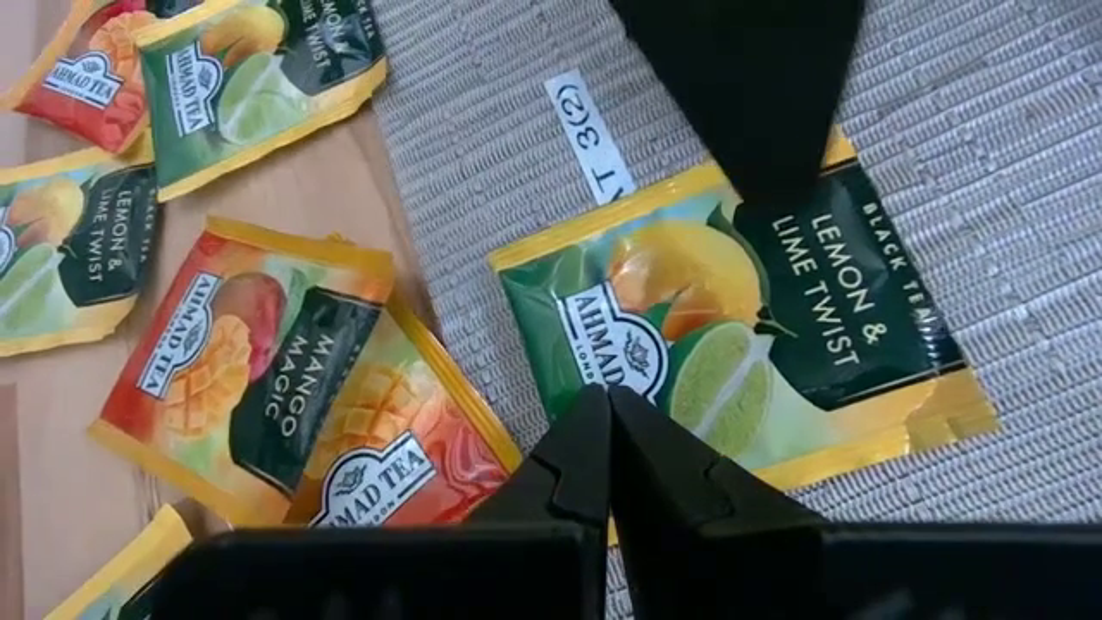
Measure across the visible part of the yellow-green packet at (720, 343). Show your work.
True size ≈ 7.5 cm
Endpoints: (546, 408), (915, 272)
Apparent size = sqrt((915 - 546)^2 + (408 - 272)^2) = 393 px
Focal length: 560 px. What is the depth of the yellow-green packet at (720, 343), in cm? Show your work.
Distance = focal length * true size / apparent size = 560 * 7.5 / 393 = 10.7 cm
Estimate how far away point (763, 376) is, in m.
0.10
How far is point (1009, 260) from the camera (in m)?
0.10
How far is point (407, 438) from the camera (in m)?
0.12
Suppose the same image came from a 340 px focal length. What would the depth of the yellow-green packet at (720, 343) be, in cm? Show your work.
Distance = focal length * true size / apparent size = 340 * 7.5 / 393 = 6.5 cm
